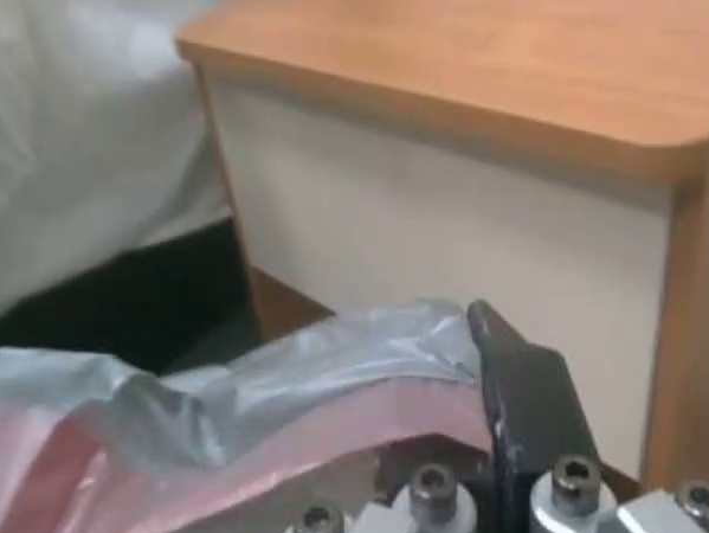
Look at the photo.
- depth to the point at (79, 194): 20.0 in
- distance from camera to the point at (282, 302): 22.5 in
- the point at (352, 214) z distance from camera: 16.6 in
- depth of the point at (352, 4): 18.5 in
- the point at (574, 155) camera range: 10.0 in
